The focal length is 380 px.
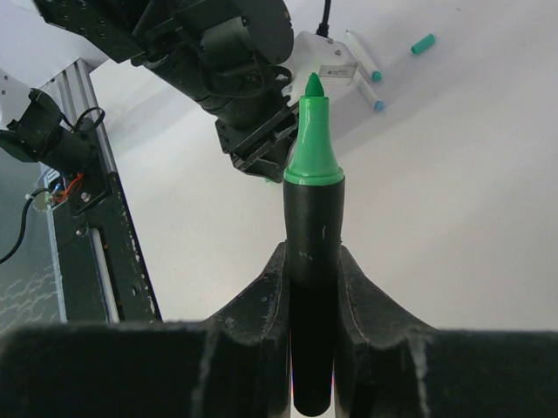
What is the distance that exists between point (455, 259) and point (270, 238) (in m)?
0.201

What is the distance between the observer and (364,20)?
528 millimetres

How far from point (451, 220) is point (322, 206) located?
0.306 metres

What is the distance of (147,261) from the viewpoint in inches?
19.71

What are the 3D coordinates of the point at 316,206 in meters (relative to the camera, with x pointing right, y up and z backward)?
(0.009, 0.001, -0.094)

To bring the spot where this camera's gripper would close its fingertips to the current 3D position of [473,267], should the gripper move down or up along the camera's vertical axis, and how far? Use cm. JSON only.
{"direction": "down", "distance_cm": 3.7}

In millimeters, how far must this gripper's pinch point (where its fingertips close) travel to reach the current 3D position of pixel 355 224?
258

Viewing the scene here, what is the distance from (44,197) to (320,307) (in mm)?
672

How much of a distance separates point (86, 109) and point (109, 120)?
7.9 centimetres

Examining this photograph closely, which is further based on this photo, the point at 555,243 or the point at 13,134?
the point at 13,134

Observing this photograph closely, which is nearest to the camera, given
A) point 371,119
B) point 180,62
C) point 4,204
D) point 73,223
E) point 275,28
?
point 275,28

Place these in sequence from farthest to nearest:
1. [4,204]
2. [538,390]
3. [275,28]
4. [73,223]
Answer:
[4,204], [73,223], [275,28], [538,390]

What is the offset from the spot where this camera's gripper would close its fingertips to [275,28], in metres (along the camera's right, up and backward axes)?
(-0.017, 0.145, -0.119)

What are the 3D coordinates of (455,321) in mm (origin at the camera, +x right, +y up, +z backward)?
(156, -100, -316)

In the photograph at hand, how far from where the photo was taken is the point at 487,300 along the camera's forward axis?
0.312 m

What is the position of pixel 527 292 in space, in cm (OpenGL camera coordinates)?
(21.3, -7.2, -30.1)

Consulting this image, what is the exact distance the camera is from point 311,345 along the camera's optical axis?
0.357 ft

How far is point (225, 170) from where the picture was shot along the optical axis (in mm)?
513

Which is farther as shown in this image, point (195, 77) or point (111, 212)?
point (111, 212)

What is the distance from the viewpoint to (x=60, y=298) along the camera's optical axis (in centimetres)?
53.1

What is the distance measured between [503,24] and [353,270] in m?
0.469

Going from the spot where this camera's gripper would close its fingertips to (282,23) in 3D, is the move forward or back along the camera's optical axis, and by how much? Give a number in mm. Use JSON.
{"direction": "forward", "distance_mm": 123}

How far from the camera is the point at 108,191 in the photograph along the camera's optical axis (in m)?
0.587

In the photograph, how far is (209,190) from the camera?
0.510 m

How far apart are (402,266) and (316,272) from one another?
0.282 meters

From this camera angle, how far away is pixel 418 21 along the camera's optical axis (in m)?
0.483
